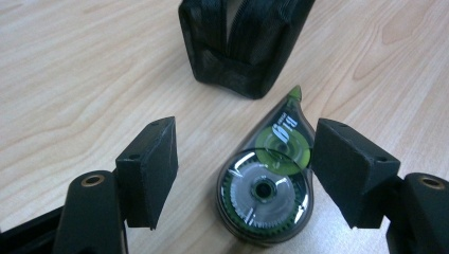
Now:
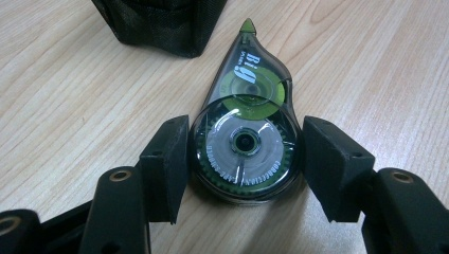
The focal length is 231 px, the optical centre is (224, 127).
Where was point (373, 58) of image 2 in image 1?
[407, 115]
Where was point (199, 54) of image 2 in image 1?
[261, 97]
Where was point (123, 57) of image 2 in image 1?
[198, 92]
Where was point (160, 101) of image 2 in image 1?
[229, 132]
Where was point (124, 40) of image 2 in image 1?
[199, 79]
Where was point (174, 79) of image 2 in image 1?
[240, 116]
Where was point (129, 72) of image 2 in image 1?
[203, 106]
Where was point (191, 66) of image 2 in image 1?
[254, 106]
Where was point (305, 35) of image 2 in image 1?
[349, 89]
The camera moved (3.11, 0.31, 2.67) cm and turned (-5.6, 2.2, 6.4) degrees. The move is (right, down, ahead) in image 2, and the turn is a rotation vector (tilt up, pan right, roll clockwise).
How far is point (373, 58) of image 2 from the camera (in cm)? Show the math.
Same point in image 1: (407, 115)
Lens distortion: small
Without the rotation = (407, 115) rotated by (5.6, -2.2, -6.4) degrees = (392, 73)
Disparity in x = 392 - 373 = 19 px
Pixels from centre = 392 - 224 = 168 px
Depth = (focal length × move right - pixels from centre × move ahead) / disparity = (231 × 3.11 - 168 × 2.67) / 19 = (718.41 - 448.56) / 19 = 269.85 / 19 = 14.2 cm
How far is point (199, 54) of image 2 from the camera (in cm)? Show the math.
Same point in image 1: (261, 97)
Lens distortion: small
Without the rotation = (261, 97) rotated by (5.6, -2.2, -6.4) degrees = (248, 70)
Disparity in x = 248 - 199 = 49 px
Pixels from centre = 248 - 224 = 24 px
Depth = (focal length × move right - pixels from centre × move ahead) / disparity = (231 × 3.11 - 24 × 2.67) / 49 = (718.41 - 64.08) / 49 = 654.33 / 49 = 13.4 cm
